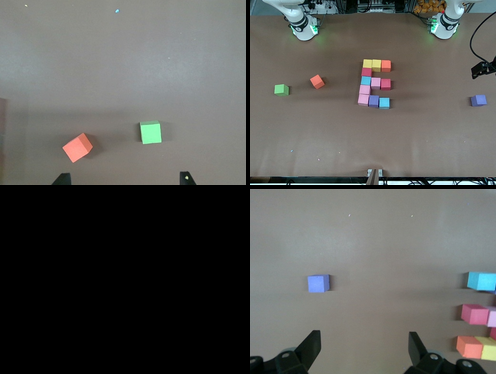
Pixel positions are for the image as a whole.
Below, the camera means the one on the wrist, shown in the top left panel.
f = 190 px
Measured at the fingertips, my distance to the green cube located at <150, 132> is 0.40 metres.
